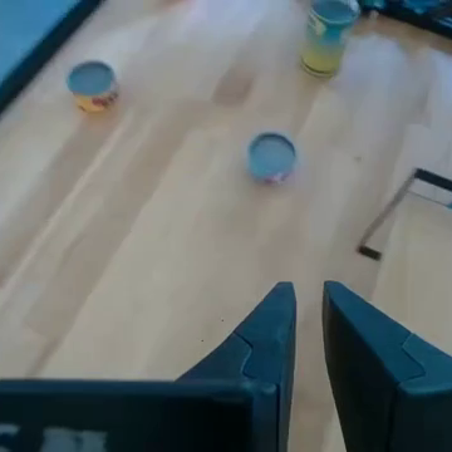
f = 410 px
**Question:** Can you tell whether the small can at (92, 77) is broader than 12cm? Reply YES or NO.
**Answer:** NO

